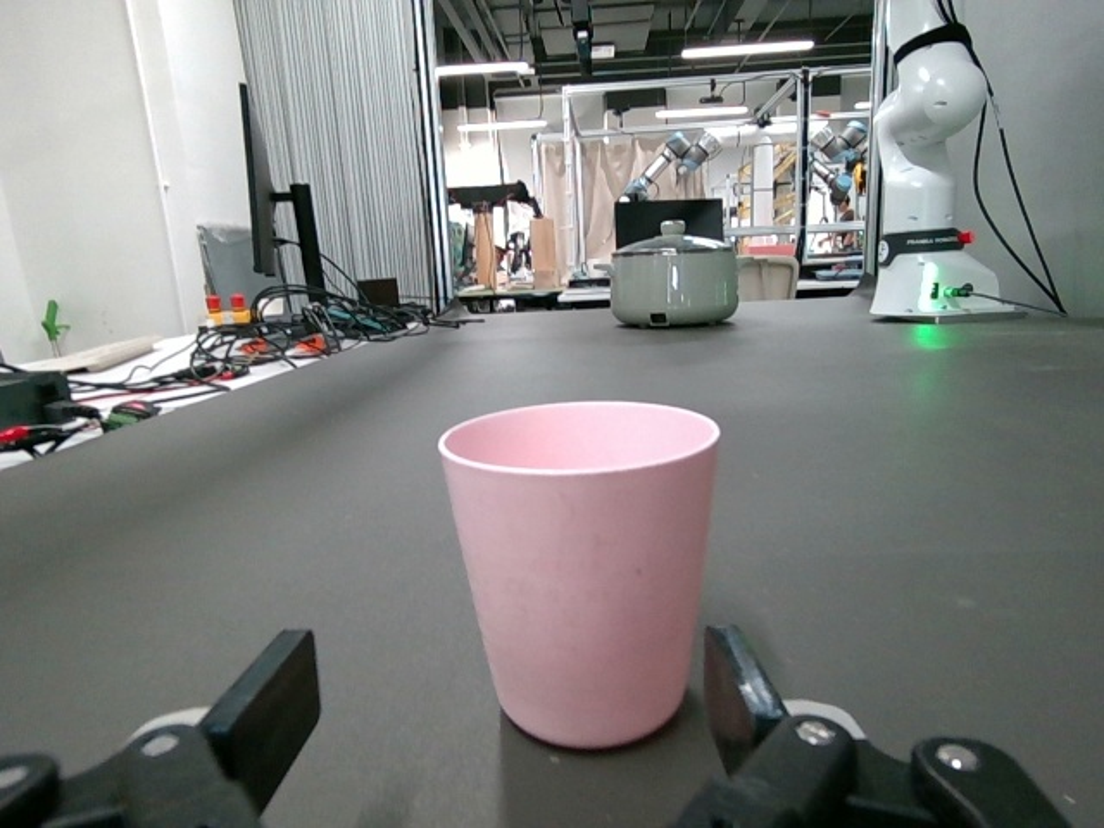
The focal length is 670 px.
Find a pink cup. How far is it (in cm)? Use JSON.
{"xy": [580, 499], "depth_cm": 15.1}
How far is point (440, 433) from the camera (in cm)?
53.4
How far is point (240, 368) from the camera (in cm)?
100.9
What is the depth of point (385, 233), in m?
2.965
